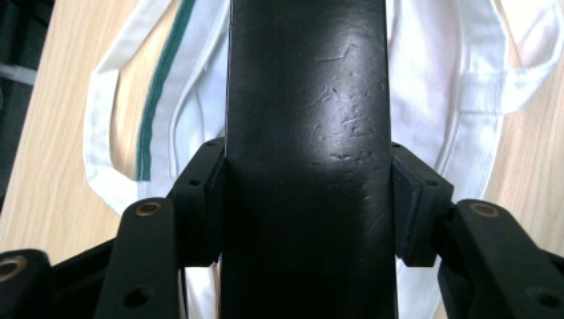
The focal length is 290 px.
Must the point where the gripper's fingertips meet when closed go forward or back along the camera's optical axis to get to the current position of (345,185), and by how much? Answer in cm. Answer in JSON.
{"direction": "back", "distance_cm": 2.9}

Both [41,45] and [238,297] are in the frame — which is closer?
[238,297]

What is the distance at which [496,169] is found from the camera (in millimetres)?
202

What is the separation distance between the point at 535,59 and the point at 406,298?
6.17 inches

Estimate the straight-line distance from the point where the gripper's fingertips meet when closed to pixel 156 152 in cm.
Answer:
12.7

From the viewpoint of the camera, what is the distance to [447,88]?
0.189m

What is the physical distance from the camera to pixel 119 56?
303 millimetres

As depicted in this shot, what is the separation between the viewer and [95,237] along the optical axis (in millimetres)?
308

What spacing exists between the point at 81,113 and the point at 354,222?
0.359m

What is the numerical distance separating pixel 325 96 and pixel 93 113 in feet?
0.974

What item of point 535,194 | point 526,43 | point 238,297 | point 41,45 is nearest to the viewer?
point 238,297

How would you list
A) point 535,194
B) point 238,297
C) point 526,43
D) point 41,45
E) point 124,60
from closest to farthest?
point 238,297, point 526,43, point 535,194, point 124,60, point 41,45

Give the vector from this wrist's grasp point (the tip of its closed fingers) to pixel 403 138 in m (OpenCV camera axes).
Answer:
(0.076, -0.022, 0.090)

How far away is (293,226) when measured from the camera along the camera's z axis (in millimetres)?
82

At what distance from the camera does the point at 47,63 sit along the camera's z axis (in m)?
0.354

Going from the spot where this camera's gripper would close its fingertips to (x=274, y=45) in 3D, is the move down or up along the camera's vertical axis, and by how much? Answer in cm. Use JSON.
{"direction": "up", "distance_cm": 4.3}

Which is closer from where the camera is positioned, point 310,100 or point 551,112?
point 310,100

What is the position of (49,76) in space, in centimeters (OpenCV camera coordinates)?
(-28.4, -10.2, 35.0)

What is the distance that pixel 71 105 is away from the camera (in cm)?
33.5

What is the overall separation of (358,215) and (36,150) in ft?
1.358

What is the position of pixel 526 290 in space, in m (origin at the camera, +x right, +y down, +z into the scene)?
(0.041, 0.022, 0.048)

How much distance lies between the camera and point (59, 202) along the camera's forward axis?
0.328 m

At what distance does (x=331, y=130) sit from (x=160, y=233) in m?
0.054

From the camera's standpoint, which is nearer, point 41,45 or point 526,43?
point 526,43

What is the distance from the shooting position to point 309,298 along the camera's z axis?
3.14 inches

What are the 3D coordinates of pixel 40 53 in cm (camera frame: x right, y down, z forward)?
(-105.6, -46.3, 125.3)
